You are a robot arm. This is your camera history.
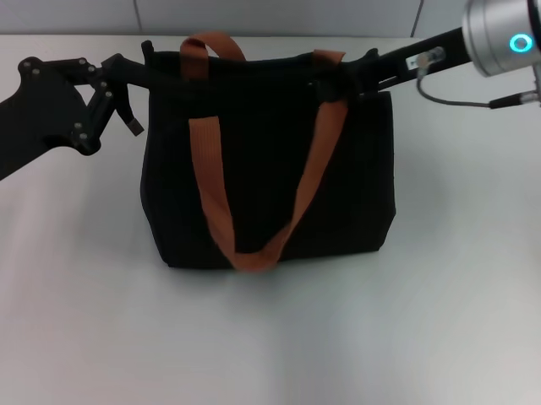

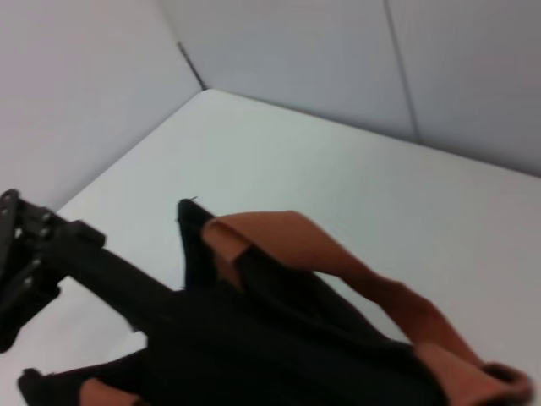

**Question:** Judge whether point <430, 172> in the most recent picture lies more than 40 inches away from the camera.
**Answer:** no

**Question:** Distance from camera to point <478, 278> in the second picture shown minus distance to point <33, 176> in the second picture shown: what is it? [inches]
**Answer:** -11.2 inches

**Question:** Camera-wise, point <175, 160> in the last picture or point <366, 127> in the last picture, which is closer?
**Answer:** point <366, 127> in the last picture

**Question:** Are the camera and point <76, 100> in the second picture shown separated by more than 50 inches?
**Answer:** no

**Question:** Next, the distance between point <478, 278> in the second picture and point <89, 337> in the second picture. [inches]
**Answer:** 15.0 inches

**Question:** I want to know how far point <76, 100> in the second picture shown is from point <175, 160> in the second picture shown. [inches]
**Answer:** 6.0 inches

